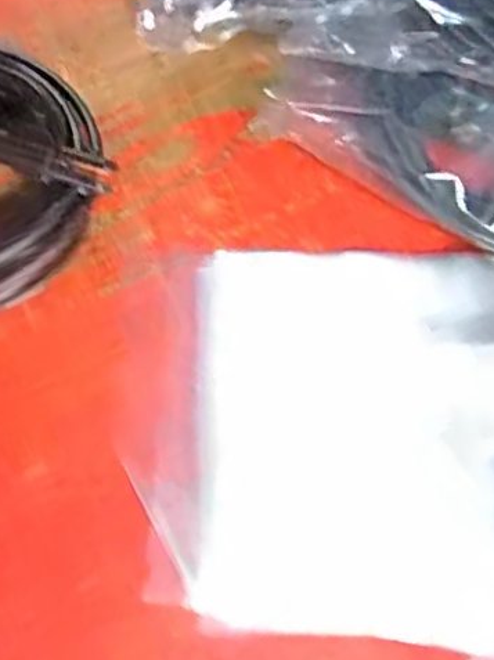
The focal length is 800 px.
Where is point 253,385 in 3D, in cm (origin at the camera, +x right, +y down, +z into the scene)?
(0.5, 4.3, 65.2)

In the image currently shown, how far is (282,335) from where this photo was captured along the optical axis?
662 millimetres

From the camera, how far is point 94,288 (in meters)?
0.638

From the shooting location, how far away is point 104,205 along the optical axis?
25.63 inches

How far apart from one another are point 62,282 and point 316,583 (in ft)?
0.976

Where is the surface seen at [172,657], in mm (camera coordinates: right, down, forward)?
(-55, 234, 596)

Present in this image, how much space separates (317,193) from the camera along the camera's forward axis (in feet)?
2.242

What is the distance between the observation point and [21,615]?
58.5 cm

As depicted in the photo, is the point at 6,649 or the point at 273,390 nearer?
the point at 6,649

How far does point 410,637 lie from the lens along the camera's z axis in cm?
61.0

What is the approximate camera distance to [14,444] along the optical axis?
0.605m

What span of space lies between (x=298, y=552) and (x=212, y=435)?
107 mm

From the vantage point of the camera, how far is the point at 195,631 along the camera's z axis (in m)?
0.601

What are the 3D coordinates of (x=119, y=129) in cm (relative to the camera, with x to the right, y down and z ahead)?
(-10.8, -17.0, 66.4)

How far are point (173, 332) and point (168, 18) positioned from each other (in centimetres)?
26.7

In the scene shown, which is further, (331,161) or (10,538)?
(331,161)

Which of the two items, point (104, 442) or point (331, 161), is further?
point (331, 161)

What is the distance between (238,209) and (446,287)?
18.3 centimetres

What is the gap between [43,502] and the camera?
60.2cm

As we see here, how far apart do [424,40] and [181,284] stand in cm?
26.8

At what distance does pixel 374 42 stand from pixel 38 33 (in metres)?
0.286
